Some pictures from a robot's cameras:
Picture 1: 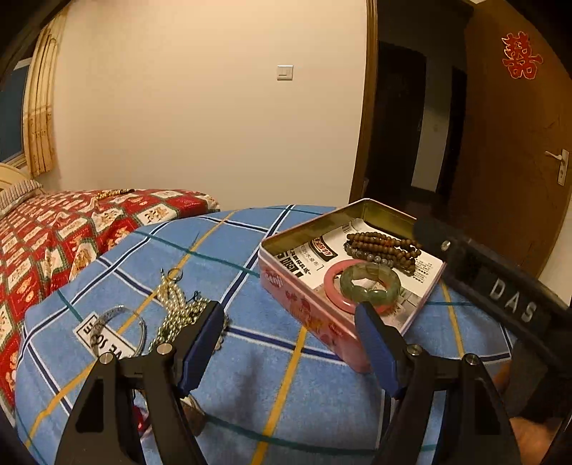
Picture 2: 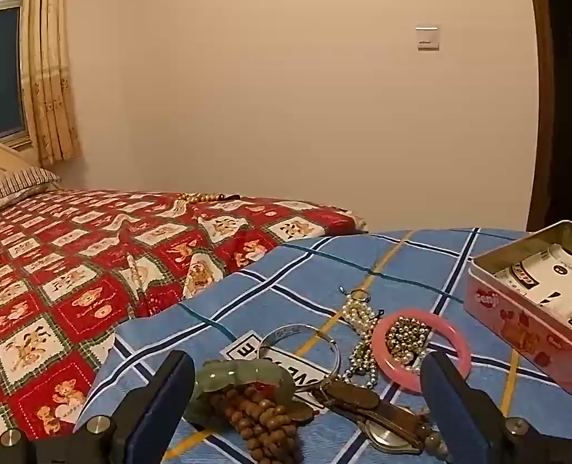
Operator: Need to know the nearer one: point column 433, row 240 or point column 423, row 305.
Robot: point column 423, row 305
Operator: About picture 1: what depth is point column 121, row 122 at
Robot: 1151 mm
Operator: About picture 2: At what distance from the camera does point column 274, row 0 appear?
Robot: 1340 mm
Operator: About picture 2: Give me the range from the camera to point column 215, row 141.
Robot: 1803 mm
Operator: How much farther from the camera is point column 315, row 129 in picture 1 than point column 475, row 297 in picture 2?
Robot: 853 mm
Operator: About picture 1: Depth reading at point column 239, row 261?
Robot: 254 mm
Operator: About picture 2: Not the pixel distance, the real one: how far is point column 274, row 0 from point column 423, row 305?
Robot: 1583 mm
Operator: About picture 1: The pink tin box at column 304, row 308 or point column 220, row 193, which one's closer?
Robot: the pink tin box at column 304, row 308
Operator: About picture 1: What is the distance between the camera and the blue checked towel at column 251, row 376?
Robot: 144 mm
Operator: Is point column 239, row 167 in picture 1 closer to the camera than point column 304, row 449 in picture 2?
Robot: nope
